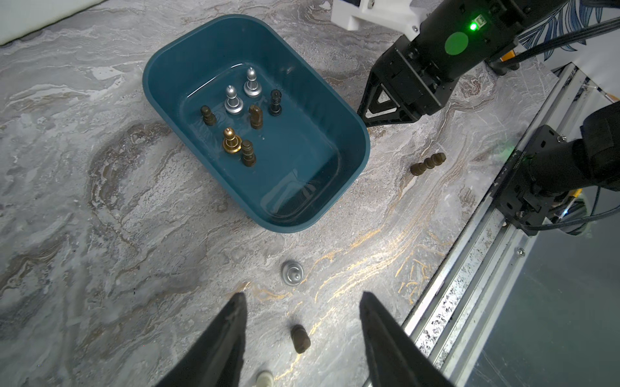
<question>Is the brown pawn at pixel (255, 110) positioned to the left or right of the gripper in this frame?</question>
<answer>Left</answer>
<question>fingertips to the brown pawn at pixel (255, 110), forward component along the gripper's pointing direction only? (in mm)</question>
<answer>209 millimeters</answer>
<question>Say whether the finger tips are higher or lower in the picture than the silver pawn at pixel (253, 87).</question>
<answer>Lower</answer>
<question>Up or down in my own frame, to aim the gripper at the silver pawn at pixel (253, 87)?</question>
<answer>Up</answer>
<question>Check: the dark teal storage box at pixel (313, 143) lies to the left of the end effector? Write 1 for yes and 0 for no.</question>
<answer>0</answer>
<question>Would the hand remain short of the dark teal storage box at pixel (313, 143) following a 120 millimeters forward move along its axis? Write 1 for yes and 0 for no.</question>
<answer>1</answer>
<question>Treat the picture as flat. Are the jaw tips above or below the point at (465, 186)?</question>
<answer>Below</answer>
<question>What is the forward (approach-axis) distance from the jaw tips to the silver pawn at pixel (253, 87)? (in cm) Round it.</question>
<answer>26 centimeters</answer>
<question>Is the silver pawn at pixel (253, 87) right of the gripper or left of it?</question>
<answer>Left</answer>
